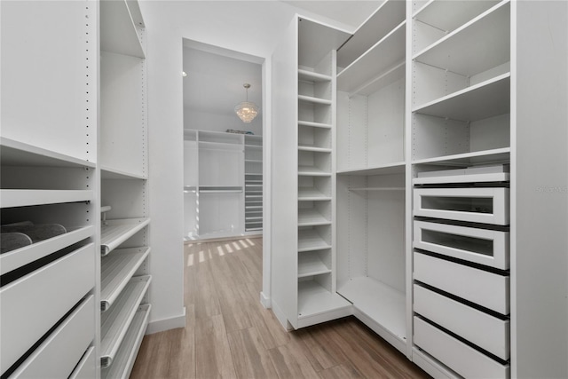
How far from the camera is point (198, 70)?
3270 mm

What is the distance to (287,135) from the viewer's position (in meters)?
1.72

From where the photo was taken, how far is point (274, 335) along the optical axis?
5.41ft

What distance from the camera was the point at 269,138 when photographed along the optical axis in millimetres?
2055

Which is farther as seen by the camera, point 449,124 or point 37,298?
point 449,124

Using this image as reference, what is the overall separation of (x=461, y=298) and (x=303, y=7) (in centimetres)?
272

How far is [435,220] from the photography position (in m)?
1.21

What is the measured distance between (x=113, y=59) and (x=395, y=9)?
201cm

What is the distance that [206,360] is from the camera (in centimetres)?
141

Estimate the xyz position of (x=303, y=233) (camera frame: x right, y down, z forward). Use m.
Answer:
(0.19, 0.42, 2.08)

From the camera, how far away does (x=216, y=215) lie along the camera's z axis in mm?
4711

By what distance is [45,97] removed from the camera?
74cm

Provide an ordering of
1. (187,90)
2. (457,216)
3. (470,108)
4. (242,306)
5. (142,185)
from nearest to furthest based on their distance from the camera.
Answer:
(457,216) < (470,108) < (142,185) < (242,306) < (187,90)

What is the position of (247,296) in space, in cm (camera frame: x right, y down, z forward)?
(-38, 110, 224)

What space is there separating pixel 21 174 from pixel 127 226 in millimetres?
709

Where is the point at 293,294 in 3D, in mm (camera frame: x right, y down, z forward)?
(68, 768, 1604)

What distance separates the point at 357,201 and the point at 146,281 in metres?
1.95

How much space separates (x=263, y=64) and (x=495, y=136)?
1.92m

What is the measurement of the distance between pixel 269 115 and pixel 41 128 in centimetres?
156

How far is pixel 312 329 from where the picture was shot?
171 centimetres

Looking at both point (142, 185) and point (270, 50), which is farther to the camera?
point (270, 50)

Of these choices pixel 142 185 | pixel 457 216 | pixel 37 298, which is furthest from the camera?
pixel 142 185

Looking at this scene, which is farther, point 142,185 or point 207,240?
point 207,240
